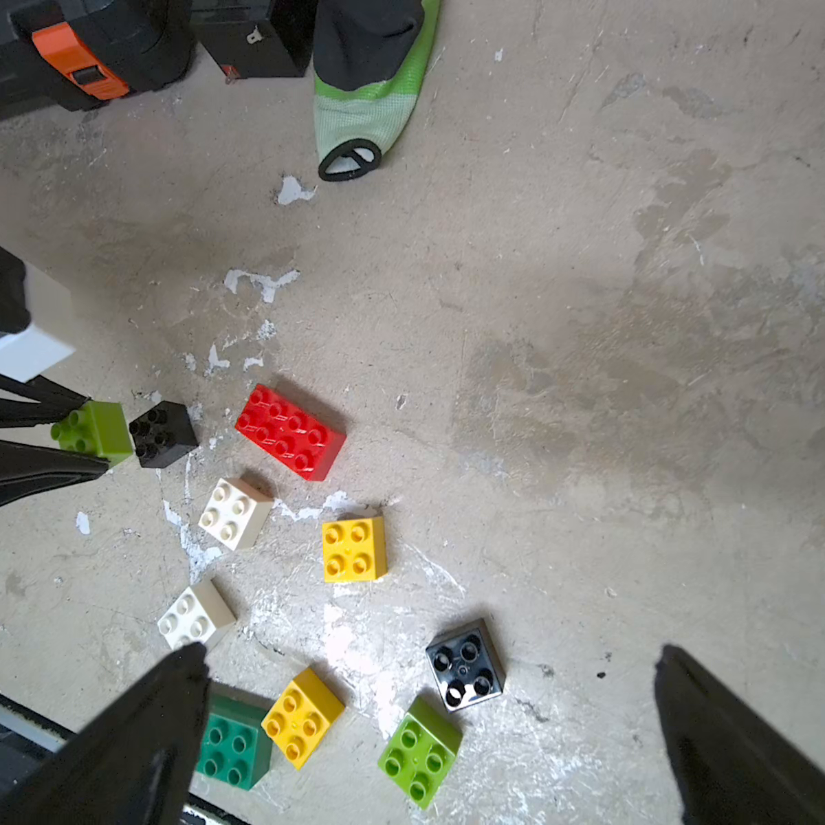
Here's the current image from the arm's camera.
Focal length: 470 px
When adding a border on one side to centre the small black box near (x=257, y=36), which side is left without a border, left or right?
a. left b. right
b
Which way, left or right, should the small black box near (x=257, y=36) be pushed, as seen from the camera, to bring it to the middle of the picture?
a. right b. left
a
